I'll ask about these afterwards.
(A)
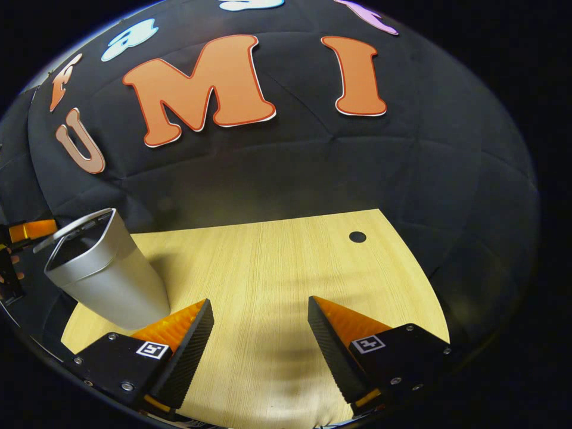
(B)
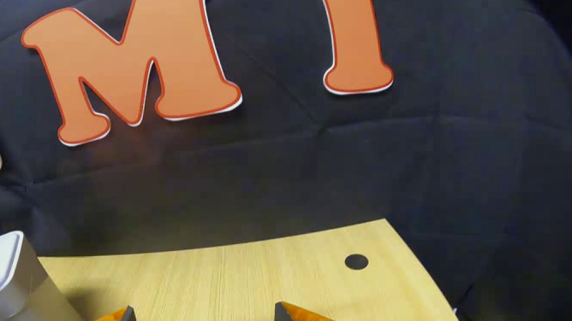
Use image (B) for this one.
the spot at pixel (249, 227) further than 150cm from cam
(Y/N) N
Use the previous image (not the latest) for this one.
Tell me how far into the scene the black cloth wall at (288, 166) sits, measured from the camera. 50.0cm
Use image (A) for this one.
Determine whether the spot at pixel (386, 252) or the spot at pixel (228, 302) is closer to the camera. the spot at pixel (228, 302)
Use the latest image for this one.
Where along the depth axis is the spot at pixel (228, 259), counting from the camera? 58.8cm
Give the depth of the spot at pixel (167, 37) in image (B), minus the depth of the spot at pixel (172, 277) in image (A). -11.4cm
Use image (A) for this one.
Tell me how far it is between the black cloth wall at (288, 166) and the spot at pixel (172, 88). 38.4cm
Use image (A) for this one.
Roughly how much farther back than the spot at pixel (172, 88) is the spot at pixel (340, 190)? 27.3cm
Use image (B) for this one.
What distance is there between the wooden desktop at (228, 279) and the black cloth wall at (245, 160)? 29.4cm
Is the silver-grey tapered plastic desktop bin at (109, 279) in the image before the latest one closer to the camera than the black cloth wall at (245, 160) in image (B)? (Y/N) Y
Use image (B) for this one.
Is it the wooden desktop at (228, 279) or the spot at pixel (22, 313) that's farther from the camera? the wooden desktop at (228, 279)
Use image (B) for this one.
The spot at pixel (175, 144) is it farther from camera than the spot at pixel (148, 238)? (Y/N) N
